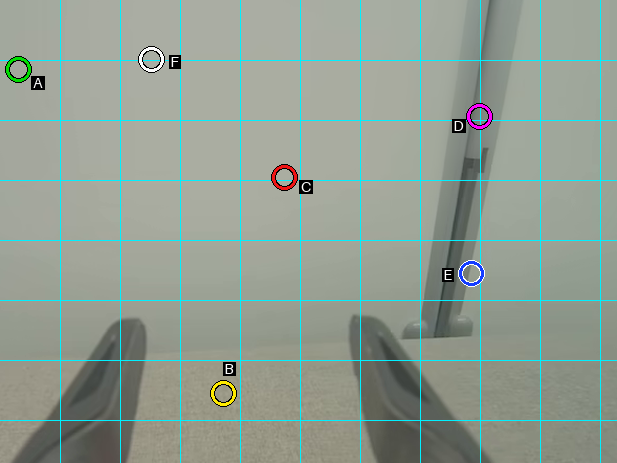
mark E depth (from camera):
81.9 cm
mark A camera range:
59.3 cm
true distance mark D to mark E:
23.3 cm
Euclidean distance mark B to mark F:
42.5 cm
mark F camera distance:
62.7 cm
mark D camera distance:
75.6 cm
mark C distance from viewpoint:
70.3 cm
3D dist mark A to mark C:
34.8 cm
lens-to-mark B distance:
39.9 cm
